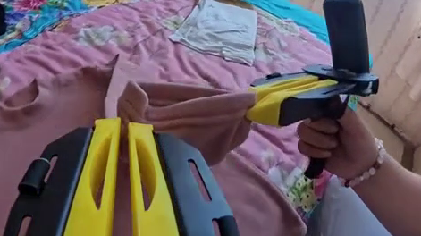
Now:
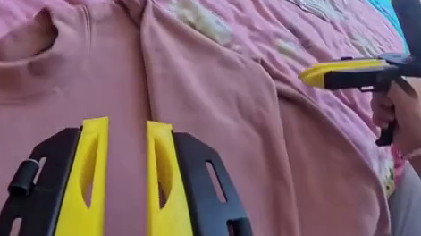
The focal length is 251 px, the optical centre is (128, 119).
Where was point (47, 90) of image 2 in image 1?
[32, 123]
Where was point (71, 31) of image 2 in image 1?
[47, 91]
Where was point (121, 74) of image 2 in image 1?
[73, 114]
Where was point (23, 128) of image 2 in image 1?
[17, 141]
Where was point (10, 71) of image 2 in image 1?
[13, 112]
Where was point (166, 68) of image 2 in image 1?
[96, 110]
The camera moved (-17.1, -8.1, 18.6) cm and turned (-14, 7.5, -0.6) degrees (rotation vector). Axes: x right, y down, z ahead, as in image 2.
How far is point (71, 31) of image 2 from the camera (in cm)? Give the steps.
Same point in image 1: (47, 91)
Lens distortion: small
With the camera's turn undone = (47, 91) rotated by (14, -7.5, 0.6) degrees = (3, 21)
Disparity in x = 3 - 71 = -68 px
Pixels from centre = 3 - 128 = -125 px
Depth = (focal length · move right - pixels from centre · move ahead) / disparity = (251 · (-17.1) - (-125) · 18.6) / (-68) = (-4292.1 - (-2325)) / (-68) = -1967.1 / (-68) = 28.9 cm
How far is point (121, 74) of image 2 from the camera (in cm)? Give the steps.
Same point in image 1: (73, 114)
Lens distortion: small
With the camera's turn undone = (73, 114) rotated by (14, -7.5, 0.6) degrees = (35, 49)
Disparity in x = 35 - 121 = -86 px
Pixels from centre = 35 - 128 = -93 px
Depth = (focal length · move right - pixels from centre · move ahead) / disparity = (251 · (-17.1) - (-93) · 18.6) / (-86) = (-4292.1 - (-1729.8)) / (-86) = -2562.3 / (-86) = 29.8 cm
